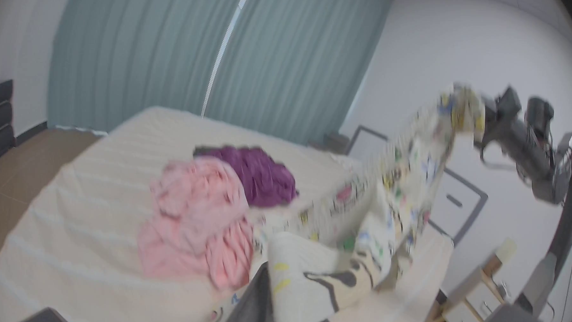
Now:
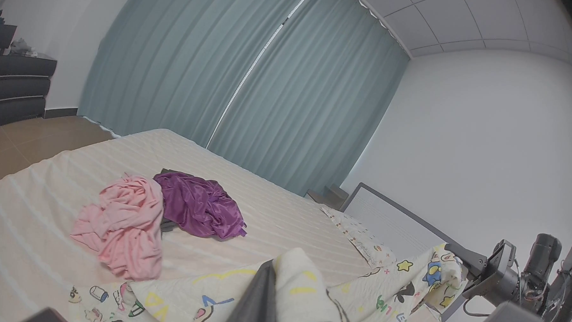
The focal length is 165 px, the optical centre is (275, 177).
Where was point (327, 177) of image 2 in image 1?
[325, 124]
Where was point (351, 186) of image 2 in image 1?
[349, 130]
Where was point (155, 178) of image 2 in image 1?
[204, 159]
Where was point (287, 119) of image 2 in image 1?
[280, 71]
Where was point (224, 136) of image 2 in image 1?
[218, 100]
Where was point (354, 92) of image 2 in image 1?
[343, 36]
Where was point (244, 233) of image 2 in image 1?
[297, 194]
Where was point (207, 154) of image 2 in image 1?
[211, 121]
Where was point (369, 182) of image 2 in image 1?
[368, 124]
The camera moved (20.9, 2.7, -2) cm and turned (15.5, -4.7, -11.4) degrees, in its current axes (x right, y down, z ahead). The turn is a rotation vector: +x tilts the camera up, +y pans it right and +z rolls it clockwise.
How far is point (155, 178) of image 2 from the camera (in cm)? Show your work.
Same point in image 1: (204, 159)
Lens distortion: too large to triangulate
Estimated depth ≈ 40.9 cm
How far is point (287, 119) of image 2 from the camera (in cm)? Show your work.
Same point in image 1: (280, 71)
Lens distortion: too large to triangulate
Estimated depth ≈ 164.3 cm
